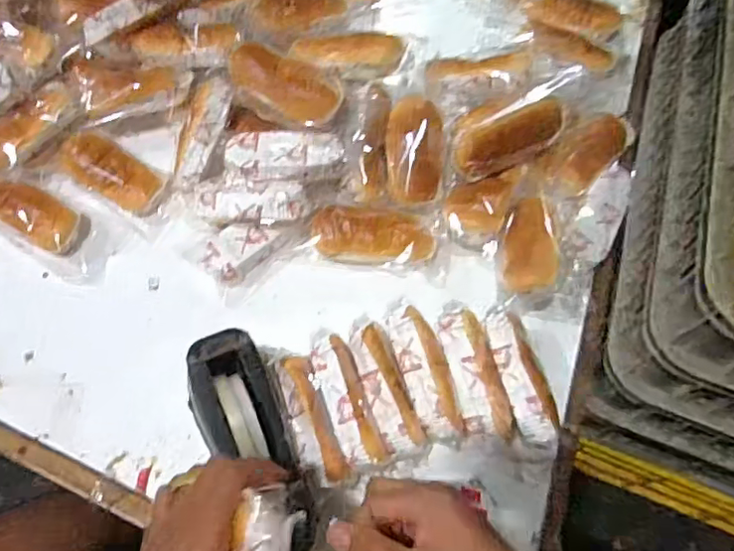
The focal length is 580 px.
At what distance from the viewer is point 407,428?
0.584 m

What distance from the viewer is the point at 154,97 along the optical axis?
724mm

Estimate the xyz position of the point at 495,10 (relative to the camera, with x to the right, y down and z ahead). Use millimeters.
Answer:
(197, -420, 934)

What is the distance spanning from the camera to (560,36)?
858 millimetres

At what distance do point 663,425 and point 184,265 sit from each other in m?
0.569

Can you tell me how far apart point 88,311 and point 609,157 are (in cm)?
66.6

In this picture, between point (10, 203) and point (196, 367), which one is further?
point (10, 203)

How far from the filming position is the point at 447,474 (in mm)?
631

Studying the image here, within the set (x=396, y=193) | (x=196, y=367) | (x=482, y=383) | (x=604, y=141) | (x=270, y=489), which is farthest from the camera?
(x=604, y=141)

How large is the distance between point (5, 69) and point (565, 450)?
2.518ft

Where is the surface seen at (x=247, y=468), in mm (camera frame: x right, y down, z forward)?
(-77, 121, 366)

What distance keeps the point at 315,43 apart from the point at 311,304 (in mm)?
326

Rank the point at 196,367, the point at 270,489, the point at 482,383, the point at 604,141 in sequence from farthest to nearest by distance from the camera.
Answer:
1. the point at 604,141
2. the point at 482,383
3. the point at 196,367
4. the point at 270,489

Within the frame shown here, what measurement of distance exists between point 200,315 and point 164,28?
15.40 inches

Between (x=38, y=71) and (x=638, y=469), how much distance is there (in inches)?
37.53

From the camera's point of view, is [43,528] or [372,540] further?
[43,528]

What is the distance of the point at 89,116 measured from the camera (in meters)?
0.707

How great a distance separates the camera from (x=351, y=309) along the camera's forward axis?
0.678m

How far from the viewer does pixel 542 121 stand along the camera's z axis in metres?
0.728

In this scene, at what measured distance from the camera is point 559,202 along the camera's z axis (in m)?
0.739

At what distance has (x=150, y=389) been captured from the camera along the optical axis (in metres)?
0.619

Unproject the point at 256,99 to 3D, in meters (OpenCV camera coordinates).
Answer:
(-0.137, -0.217, 0.691)

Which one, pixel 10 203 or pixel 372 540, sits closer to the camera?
pixel 372 540
